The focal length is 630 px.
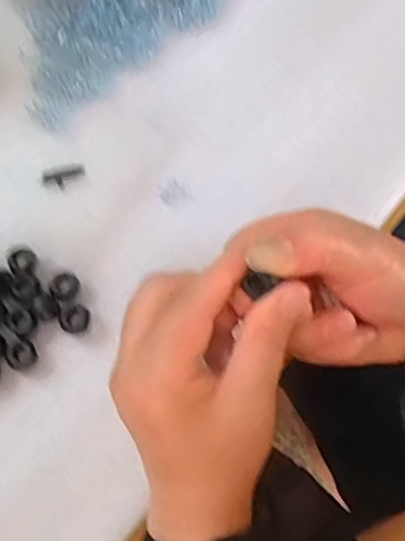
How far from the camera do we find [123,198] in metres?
0.389

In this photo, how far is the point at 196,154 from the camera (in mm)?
401

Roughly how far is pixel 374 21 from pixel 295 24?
0.051m

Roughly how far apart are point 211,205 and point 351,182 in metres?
0.088

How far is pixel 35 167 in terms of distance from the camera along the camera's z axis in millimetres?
394

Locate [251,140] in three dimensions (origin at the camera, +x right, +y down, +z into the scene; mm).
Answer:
(31, -81, 408)

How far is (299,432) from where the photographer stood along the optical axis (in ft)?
1.686

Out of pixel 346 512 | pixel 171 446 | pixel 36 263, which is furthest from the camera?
pixel 346 512

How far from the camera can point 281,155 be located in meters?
0.405

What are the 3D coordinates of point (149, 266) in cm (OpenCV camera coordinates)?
(-3.2, -0.2, 37.8)

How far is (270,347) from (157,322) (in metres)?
0.053

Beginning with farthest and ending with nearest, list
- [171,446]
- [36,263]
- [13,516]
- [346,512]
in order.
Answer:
[346,512] → [36,263] → [13,516] → [171,446]

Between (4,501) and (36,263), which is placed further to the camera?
(36,263)

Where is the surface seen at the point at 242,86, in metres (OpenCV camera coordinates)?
(0.026, -0.119, 0.422)

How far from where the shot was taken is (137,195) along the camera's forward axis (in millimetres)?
390

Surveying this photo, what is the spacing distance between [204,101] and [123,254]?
0.379 ft

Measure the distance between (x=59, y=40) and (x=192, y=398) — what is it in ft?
0.854

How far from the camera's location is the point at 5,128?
400 mm

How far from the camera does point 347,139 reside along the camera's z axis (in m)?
0.411

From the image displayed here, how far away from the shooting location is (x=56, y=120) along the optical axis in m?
0.403

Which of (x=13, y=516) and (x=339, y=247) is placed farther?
(x=13, y=516)

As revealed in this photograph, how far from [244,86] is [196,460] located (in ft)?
0.817

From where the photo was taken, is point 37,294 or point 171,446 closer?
point 171,446
